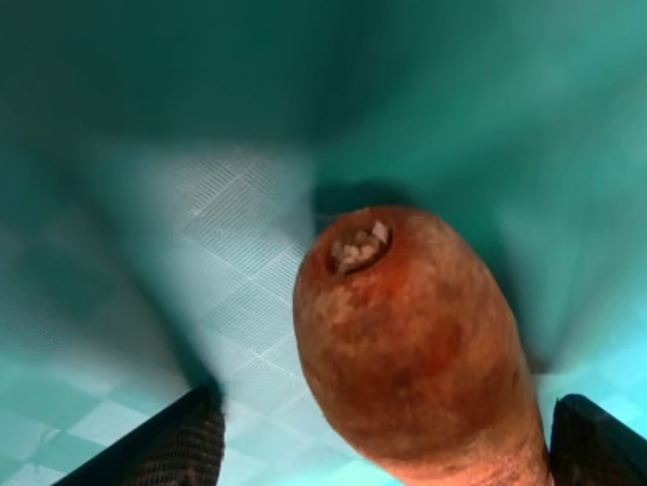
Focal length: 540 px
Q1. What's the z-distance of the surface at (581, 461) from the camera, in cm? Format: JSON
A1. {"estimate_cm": 7.9}

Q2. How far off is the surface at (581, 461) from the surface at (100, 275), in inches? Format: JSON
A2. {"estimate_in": 3.0}

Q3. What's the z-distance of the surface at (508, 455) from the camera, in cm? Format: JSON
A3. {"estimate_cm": 8.0}

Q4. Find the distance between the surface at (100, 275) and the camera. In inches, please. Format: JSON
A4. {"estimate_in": 3.1}

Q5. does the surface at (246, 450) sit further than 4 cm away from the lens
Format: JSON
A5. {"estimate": true}

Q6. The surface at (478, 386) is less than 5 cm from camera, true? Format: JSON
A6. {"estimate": false}

